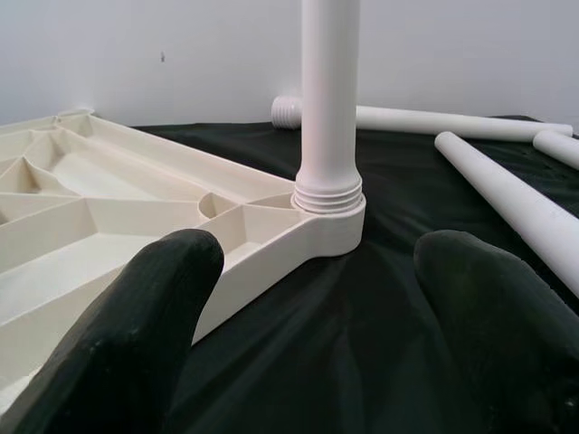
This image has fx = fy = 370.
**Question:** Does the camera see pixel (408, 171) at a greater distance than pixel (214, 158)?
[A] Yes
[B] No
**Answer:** [A]

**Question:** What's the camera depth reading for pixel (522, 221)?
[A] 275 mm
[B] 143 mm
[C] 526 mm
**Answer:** [A]

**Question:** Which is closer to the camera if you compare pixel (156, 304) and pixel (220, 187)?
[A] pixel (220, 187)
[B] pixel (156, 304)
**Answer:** [B]

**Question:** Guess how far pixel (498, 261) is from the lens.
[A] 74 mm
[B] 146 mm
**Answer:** [A]

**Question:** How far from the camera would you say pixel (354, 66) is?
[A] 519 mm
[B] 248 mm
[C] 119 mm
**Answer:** [B]

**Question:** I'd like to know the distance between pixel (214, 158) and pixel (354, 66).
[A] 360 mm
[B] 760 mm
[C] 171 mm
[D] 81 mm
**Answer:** [C]

